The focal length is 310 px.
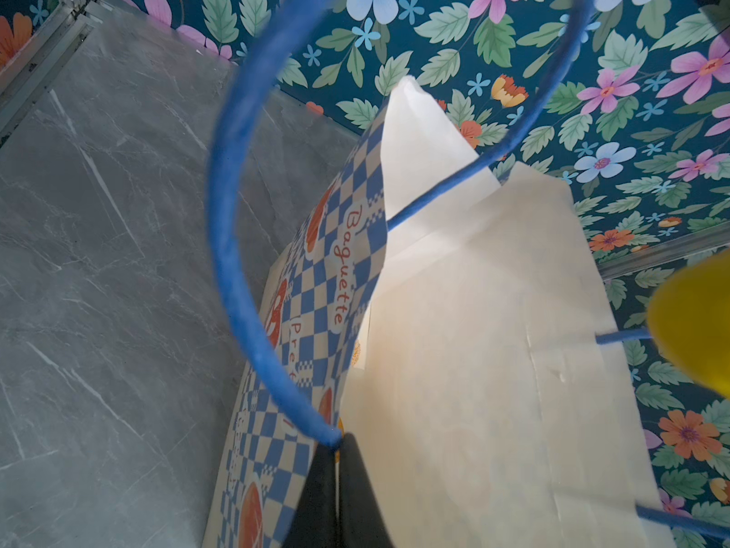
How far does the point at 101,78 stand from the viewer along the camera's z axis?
343 millimetres

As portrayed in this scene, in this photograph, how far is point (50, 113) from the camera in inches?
11.96

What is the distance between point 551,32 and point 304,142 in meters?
0.362

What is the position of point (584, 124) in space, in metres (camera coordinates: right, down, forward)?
(0.356, -0.228, 0.532)

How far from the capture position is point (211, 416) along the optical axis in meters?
0.296

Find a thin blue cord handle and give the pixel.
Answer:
(232, 238)

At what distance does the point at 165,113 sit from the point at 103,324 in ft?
0.841

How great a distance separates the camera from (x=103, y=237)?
29.4cm

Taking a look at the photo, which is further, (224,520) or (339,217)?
(224,520)

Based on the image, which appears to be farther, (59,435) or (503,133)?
(503,133)

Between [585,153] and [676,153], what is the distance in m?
0.134

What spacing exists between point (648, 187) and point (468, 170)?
677 mm

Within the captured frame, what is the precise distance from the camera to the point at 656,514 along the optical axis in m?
0.148

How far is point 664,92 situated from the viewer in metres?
0.483

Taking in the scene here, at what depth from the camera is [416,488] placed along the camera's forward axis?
0.720 ft

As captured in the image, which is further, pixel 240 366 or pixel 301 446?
pixel 240 366

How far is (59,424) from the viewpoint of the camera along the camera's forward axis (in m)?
0.236

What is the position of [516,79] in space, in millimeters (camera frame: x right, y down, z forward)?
(225, -273, 480)
